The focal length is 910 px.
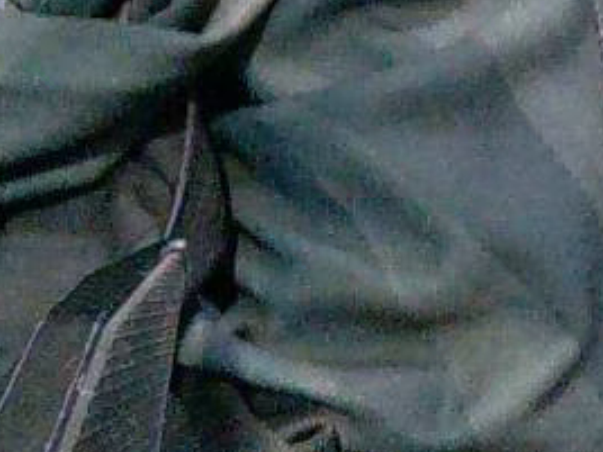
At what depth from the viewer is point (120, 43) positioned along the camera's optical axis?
0.143m

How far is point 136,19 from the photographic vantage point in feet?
0.488

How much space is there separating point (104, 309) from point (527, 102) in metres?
0.069

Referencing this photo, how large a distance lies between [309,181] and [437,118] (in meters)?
0.022

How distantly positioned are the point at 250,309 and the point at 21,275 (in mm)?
40

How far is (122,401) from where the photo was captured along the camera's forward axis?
0.089 metres

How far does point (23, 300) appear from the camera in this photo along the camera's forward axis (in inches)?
6.04

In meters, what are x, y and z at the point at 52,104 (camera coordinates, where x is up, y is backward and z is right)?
(0.019, -0.147, -0.039)

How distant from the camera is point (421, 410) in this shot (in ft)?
0.429

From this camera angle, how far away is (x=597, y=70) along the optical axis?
0.132 metres

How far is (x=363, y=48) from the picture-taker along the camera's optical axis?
13.6 centimetres

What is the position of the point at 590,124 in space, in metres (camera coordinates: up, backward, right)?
(0.015, -0.131, 0.043)

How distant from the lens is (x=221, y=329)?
0.143 metres

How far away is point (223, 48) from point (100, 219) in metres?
0.036

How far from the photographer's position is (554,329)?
0.129 metres

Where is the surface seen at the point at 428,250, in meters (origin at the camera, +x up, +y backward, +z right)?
(-0.003, -0.129, 0.018)

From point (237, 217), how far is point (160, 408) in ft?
0.164
